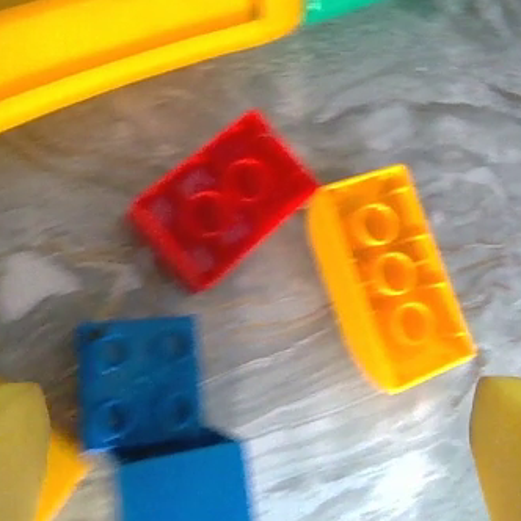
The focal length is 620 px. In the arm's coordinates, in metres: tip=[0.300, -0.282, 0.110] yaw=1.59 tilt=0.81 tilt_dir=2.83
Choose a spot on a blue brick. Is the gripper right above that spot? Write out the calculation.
Blue brick: pixel (185, 502)
Where the gripper would land: (164, 399)
Offset right in the image ≈ 0.005 m
Offset up in the image ≈ -0.023 m
Image right, in the arm's axes = (cos(yaw), sin(yaw)) = (cos(1.59), sin(1.59)) = (-0.019, 1.000)
Image up, in the arm's axes = (-sin(yaw), cos(yaw)) = (-1.000, -0.019)
Move = offset right × image right + offset up × image up = 0.005 × (-0.019, 1.000) + (-0.023) × (-1.000, -0.019) = (0.023, 0.005) m
Goal = tip + move = (0.300, -0.282) + (0.023, 0.005) = (0.323, -0.277) m
Distance to move = √(0.023² + 0.005²) = 0.024 m
Lined up (within 0.02 m)? 0.024 ≥ 0.02, so no
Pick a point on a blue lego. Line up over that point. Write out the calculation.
Blue lego: pixel (137, 371)
Where the gripper would land: (164, 399)
Offset right in the image ≈ -0.007 m
Offset up in the image ≈ 0.007 m
Image right, in the arm's axes = (cos(yaw), sin(yaw)) = (cos(1.59), sin(1.59)) = (-0.019, 1.000)
Image up, in the arm's axes = (-sin(yaw), cos(yaw)) = (-1.000, -0.019)
Move = offset right × image right + offset up × image up = -0.007 × (-0.019, 1.000) + 0.007 × (-1.000, -0.019) = (-0.007, -0.007) m
Goal = tip + move = (0.300, -0.282) + (-0.007, -0.007) = (0.293, -0.289) m
Distance to move = √((-0.007)² + (-0.007)²) = 0.010 m
Lined up to begin with (within 0.02 m)? 0.010 < 0.02, so yes
